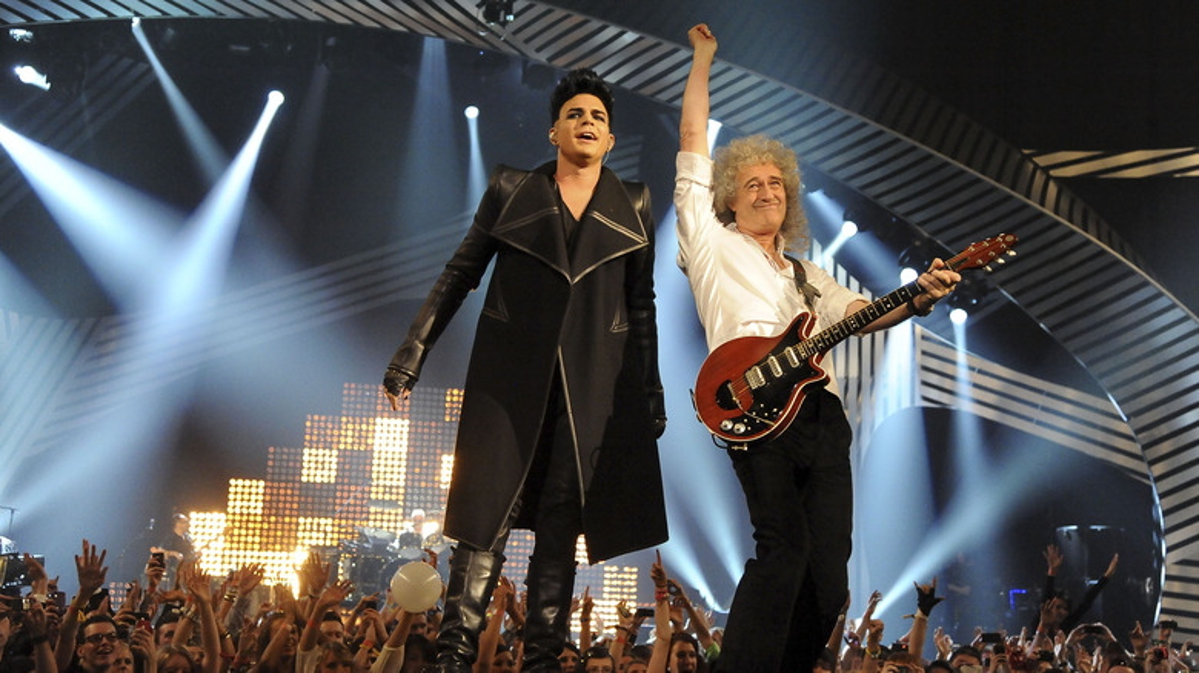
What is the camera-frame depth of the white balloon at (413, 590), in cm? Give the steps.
Edges: (390, 587), (443, 587)
Physical size across the line of sight ≈ 18.1 cm
Size in the image = 443 - 390 = 53 px
Focal length ≈ 1100 px
Distance from the camera = focal length · physical size / size in the image = 1100 · 18.1 / 53 = 375.7 cm
